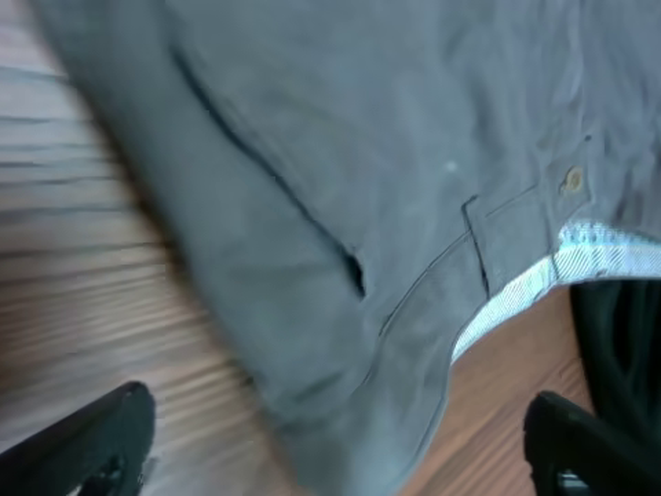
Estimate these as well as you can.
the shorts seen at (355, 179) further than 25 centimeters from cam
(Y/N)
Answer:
N
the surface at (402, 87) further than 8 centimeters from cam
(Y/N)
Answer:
Y
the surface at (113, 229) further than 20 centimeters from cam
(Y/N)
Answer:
N
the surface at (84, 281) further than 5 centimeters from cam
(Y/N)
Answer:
Y
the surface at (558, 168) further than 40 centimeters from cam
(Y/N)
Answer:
N
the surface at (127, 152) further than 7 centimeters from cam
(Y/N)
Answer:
Y
